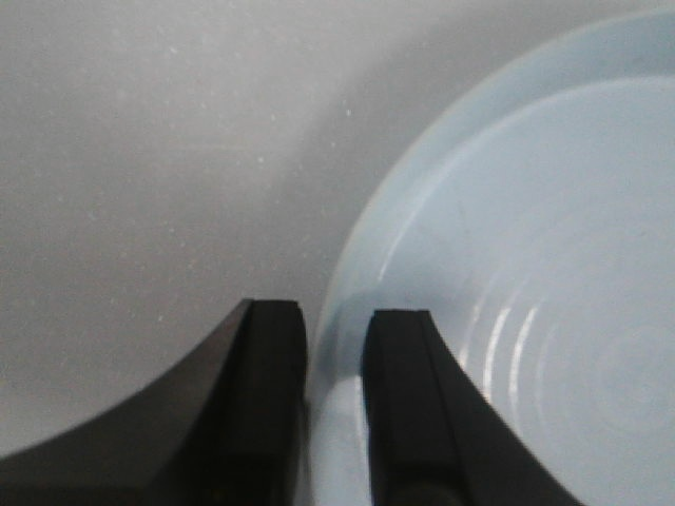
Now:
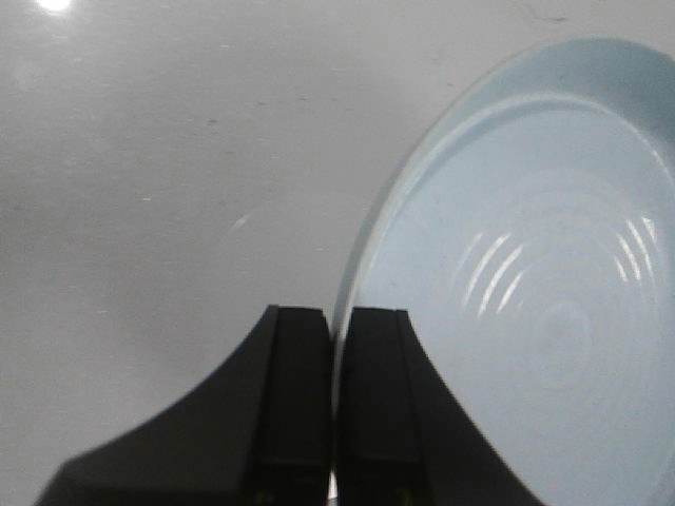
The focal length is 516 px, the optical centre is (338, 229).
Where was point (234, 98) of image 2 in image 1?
out of view
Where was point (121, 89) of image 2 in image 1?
out of view
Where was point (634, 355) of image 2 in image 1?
out of view
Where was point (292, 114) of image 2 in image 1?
out of view
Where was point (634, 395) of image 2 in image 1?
out of view
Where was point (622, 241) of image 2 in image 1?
out of view
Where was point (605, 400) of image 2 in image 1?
out of view
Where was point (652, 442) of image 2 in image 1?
out of view
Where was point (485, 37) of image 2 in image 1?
out of view
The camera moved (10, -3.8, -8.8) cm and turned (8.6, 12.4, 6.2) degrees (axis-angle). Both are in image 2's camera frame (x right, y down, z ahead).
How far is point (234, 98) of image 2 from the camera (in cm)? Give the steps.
Match in image 1: out of view, so can't triangulate
Estimated depth ~ 24.8 cm
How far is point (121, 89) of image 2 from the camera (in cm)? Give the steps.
Match in image 1: out of view, so can't triangulate
Estimated depth ~ 23.1 cm
